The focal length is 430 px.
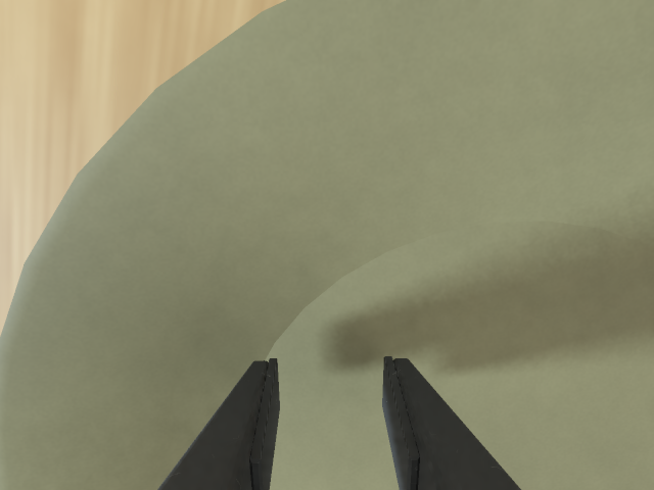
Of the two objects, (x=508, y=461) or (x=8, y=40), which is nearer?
(x=8, y=40)

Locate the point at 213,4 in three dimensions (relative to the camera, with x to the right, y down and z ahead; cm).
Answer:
(-2.1, -4.5, 8.1)

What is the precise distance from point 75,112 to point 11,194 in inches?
0.94

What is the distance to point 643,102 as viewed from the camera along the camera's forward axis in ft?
0.239

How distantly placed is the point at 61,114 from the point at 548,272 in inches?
4.16

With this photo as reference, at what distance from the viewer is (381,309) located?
0.096m

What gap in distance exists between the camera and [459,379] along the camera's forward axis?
10.1 cm

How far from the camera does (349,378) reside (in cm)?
10.2

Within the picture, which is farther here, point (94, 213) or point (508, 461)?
point (508, 461)

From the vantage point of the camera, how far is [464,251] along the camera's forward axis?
9.1 centimetres

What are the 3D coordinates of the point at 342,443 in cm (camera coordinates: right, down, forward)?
(0.4, 4.9, 10.8)

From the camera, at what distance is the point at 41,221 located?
9.5cm

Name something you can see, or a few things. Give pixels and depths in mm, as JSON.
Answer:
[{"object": "plate", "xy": [358, 250], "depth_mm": 90}]

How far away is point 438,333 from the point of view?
3.84 inches

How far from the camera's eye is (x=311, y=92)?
0.226ft

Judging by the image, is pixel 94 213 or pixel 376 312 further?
pixel 376 312

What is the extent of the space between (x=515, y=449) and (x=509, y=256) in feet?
0.169
